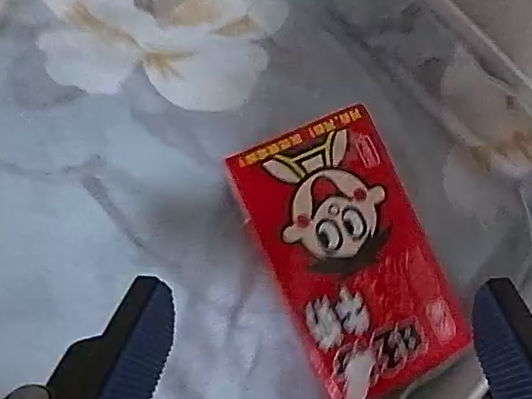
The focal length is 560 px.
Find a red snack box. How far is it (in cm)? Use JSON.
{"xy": [331, 216], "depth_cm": 16.0}
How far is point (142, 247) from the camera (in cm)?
17.5
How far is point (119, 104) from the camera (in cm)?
18.6
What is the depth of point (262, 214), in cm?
15.6
